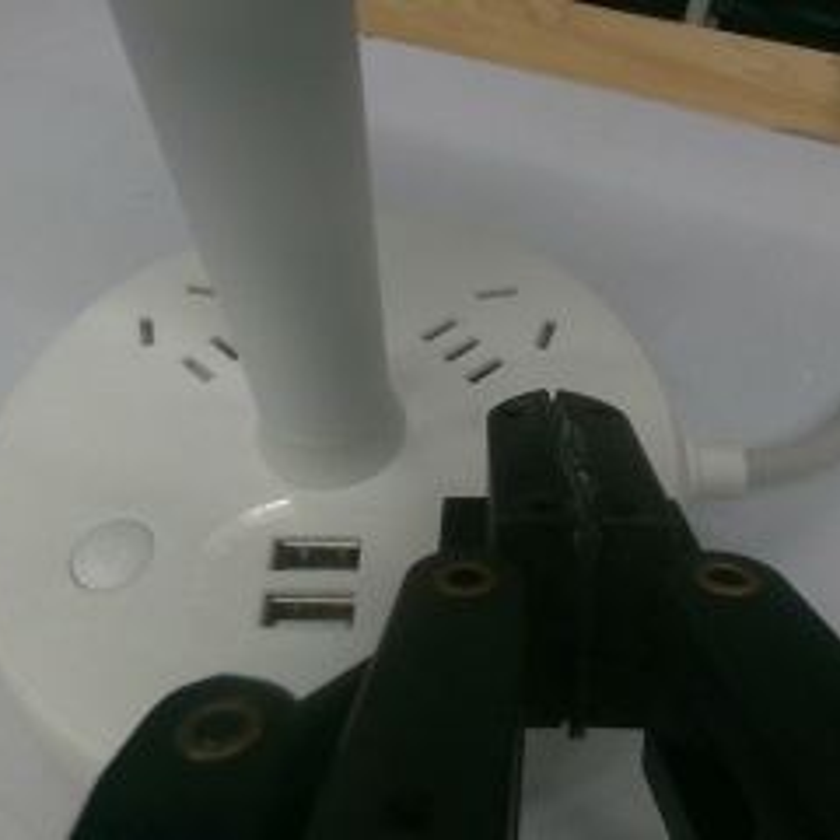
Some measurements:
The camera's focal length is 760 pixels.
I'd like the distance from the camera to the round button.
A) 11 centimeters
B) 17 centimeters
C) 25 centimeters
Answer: A) 11 centimeters
